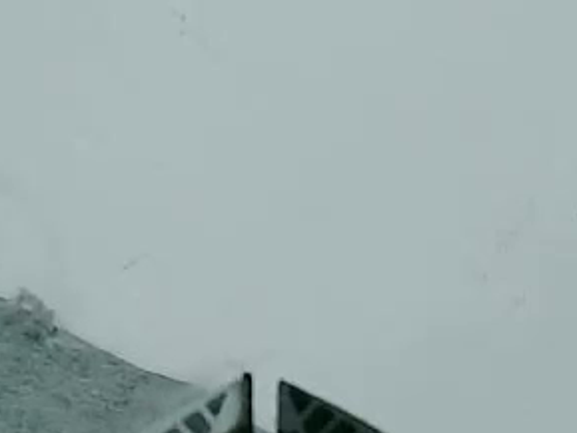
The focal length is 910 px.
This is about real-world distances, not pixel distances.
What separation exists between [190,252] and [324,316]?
6.9 centimetres

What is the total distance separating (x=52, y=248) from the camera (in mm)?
428

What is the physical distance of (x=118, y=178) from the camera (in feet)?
1.339

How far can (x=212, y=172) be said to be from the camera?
0.401 metres

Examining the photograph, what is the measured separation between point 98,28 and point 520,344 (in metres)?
0.232

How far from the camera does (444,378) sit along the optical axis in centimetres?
42.4

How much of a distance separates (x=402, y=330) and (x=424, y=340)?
11 mm

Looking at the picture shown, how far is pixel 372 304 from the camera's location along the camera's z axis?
415 millimetres

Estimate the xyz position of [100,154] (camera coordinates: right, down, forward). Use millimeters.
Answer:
(-82, -27, 405)

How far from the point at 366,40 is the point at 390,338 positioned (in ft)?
0.458

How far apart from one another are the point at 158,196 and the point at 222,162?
0.035 m

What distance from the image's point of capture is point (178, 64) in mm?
383

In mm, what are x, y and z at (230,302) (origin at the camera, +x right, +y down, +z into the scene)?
(-27, 40, 425)

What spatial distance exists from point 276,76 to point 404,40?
55mm

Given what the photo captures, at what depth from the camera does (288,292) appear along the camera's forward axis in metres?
0.418

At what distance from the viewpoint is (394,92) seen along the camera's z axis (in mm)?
374

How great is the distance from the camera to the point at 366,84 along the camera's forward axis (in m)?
0.375

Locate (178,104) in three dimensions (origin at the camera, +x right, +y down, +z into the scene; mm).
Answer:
(-47, -48, 391)
